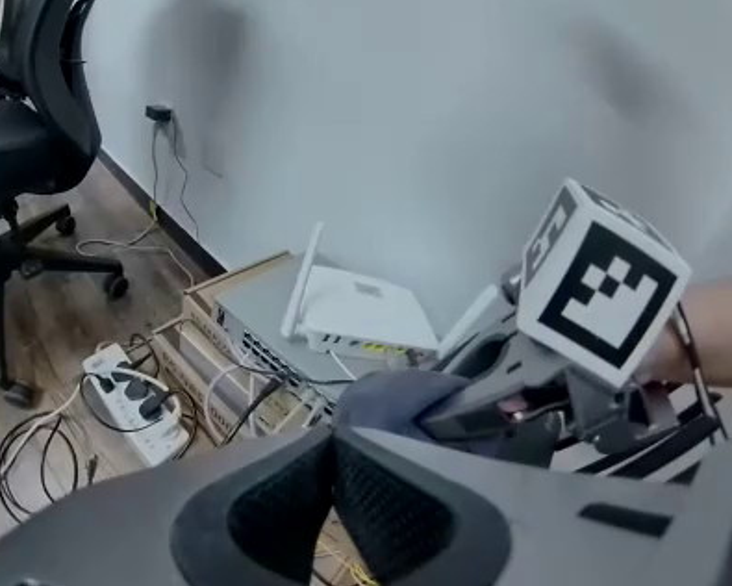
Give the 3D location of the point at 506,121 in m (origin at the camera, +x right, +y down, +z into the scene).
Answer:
(0.192, -0.225, 0.323)

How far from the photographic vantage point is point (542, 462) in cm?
26.3

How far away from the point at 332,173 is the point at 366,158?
0.231ft

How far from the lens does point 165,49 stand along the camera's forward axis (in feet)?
1.66

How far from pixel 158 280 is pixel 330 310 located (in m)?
0.68

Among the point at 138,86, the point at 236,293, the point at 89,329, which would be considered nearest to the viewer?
the point at 236,293

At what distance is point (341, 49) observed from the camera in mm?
363

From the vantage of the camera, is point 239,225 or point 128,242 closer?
point 239,225

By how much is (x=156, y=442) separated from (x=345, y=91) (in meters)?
0.63

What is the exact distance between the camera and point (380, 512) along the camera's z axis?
0.254 feet

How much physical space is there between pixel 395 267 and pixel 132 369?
19.29 inches

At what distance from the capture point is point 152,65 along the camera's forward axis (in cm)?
54.9

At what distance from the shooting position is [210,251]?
2.383 ft

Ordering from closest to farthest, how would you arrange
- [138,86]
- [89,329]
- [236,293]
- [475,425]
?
[475,425] < [236,293] < [89,329] < [138,86]

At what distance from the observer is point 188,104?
1.805 ft

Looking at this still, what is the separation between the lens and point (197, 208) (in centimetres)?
68.4

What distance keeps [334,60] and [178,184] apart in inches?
23.39

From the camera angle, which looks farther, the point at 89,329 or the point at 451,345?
the point at 89,329

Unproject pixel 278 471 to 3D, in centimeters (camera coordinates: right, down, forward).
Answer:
(-2.4, 5.3, 7.1)

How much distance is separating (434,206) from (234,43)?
1.775 ft

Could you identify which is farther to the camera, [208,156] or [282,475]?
[208,156]

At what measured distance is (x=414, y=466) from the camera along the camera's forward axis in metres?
0.08

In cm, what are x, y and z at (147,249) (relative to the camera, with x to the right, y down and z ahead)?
(-70.6, -14.2, 74.2)
